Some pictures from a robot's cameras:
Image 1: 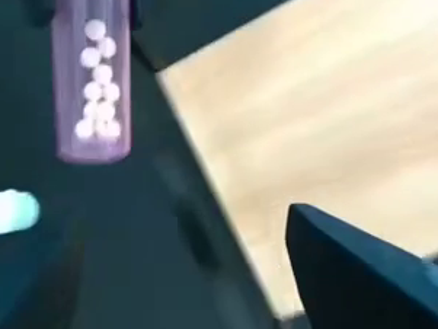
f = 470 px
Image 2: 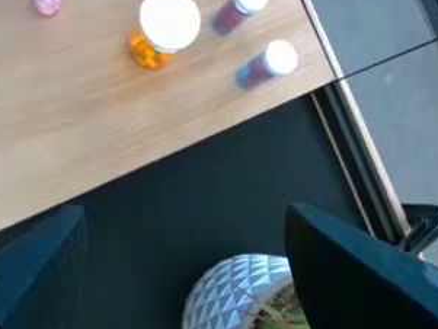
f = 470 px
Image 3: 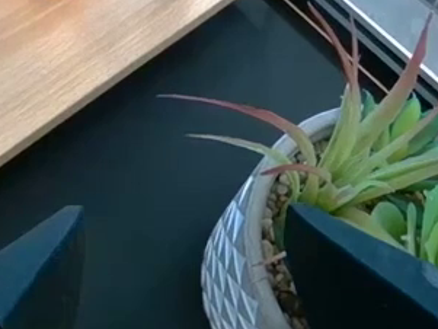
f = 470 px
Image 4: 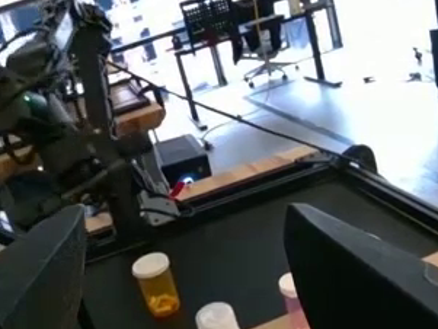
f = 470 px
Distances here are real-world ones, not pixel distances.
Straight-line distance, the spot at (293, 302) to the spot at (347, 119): 281.1 centimeters.
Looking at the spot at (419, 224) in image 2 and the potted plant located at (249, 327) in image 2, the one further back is the spot at (419, 224) in image 2.
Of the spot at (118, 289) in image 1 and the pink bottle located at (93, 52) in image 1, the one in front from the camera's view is the pink bottle located at (93, 52) in image 1.
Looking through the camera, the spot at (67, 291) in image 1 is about 9.0 centimeters away.
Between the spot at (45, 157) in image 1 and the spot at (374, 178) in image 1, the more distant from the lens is the spot at (45, 157) in image 1.
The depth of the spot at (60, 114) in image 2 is 36.7 centimeters.
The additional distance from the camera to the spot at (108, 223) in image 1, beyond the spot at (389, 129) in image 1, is 5.9 centimeters.
